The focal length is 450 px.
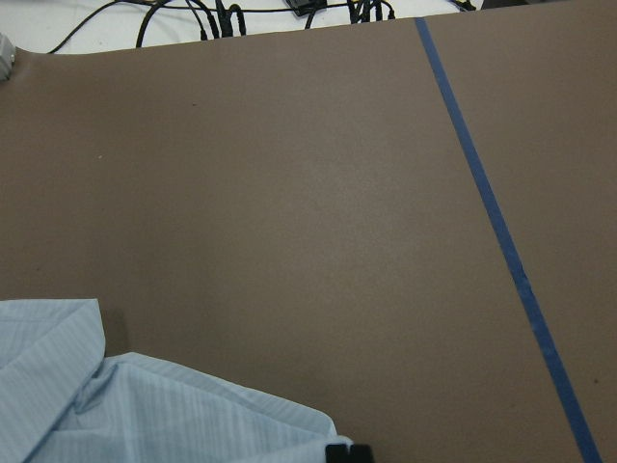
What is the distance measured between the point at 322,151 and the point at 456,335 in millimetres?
168

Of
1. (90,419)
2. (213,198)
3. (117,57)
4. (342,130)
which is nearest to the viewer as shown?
(90,419)

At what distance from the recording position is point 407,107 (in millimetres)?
374

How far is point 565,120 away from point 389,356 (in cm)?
24.9

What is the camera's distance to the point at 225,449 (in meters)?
0.250

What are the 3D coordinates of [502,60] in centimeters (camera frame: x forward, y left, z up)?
(39.9, -17.3, 15.2)

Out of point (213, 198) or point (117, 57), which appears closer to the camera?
point (213, 198)

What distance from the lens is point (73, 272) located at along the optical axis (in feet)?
1.002

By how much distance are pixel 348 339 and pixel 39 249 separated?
0.737ft

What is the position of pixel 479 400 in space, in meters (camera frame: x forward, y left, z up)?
(0.264, -0.101, -0.101)

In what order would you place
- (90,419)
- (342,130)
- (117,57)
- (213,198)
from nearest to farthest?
(90,419) → (213,198) → (342,130) → (117,57)

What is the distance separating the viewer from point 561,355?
27.6 centimetres

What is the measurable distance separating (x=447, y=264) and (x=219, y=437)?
18.2 centimetres

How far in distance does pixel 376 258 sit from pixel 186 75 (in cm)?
23.5

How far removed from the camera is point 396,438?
0.255 m

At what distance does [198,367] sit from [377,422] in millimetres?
112

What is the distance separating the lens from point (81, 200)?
0.333 meters

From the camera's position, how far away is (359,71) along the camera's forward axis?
1.292ft

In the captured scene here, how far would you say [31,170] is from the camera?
13.63 inches

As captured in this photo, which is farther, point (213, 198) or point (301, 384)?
point (213, 198)

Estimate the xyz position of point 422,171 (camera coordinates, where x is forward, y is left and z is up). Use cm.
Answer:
(34.3, -8.7, 4.5)

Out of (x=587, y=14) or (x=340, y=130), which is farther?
(x=587, y=14)

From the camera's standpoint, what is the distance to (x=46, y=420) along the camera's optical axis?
0.854 ft
